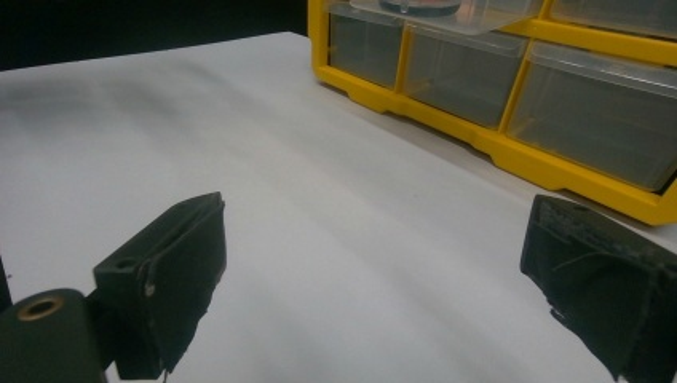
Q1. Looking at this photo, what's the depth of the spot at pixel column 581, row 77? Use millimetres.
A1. About 247 mm

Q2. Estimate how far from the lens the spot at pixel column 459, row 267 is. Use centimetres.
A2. About 21.7 cm

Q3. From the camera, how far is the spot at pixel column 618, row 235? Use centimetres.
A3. About 6.9 cm

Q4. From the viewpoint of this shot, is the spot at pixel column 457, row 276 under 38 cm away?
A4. Yep

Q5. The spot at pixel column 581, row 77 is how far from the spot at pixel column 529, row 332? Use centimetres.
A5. About 18.6 cm

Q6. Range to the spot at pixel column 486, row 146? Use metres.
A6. About 0.313 m

